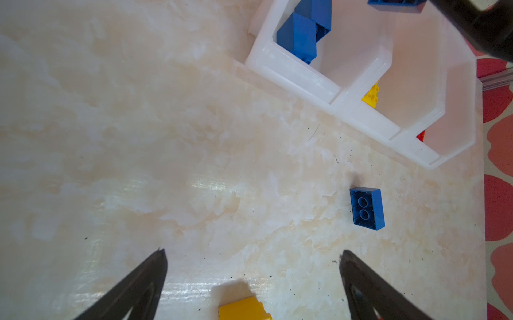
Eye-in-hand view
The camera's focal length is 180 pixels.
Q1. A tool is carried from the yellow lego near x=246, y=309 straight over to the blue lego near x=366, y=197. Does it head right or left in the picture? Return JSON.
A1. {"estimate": "right"}

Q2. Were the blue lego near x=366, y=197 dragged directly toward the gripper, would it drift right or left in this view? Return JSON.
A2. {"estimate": "left"}

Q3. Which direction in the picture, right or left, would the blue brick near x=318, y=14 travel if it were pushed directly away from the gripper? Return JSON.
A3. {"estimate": "right"}

